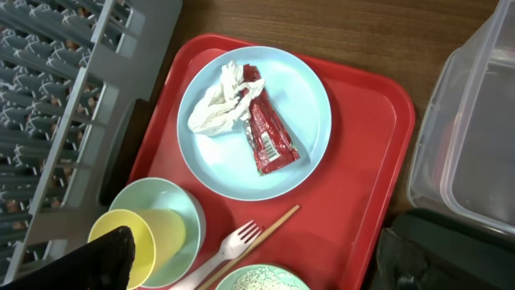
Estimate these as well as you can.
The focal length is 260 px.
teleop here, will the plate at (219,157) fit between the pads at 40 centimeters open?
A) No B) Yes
B
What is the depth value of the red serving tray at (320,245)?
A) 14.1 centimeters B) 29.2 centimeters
B
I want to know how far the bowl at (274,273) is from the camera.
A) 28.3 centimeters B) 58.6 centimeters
A
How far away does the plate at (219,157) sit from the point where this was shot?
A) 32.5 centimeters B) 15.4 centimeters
A
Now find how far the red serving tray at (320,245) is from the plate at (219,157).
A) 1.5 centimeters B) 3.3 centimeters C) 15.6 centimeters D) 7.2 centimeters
C
